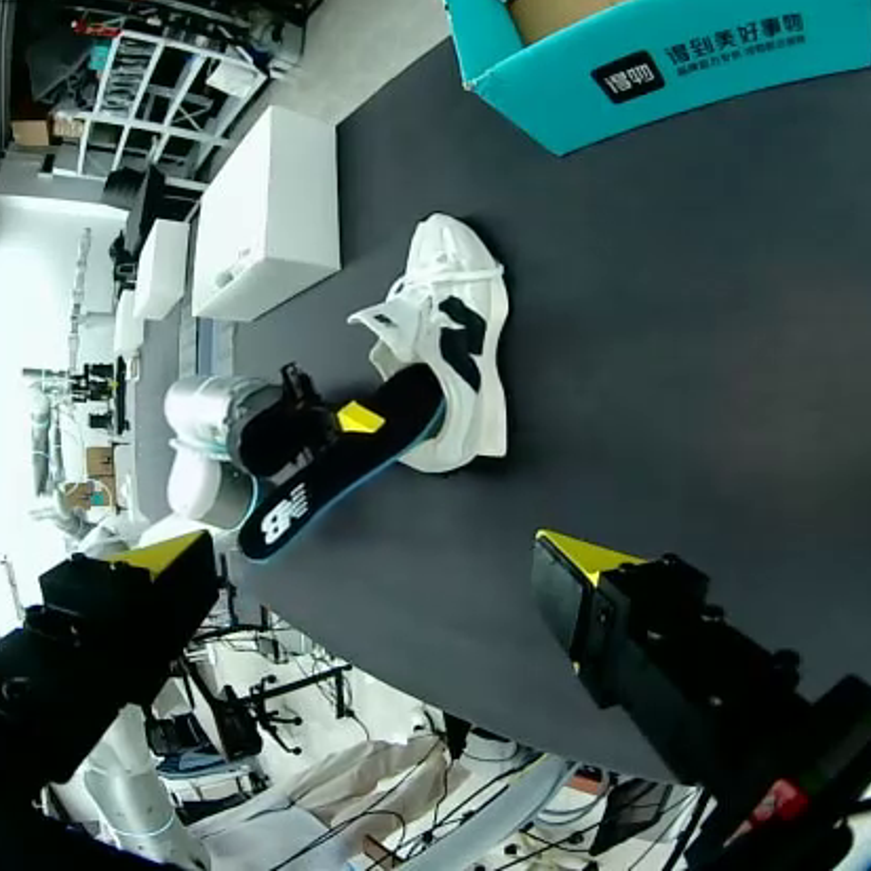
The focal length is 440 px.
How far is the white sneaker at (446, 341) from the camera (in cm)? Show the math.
Real span ~ 14.3 cm
Edge pixels: (373, 361), (503, 326)
Span in pixels = sqrt((503 - 373)**2 + (361 - 326)**2) = 135 px
Distance from the camera = focal length * real span / span in pixels = 440 * 14.3 / 135 = 46.6 cm
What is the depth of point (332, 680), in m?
1.995
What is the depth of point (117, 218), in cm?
416.5
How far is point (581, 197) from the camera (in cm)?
38.9
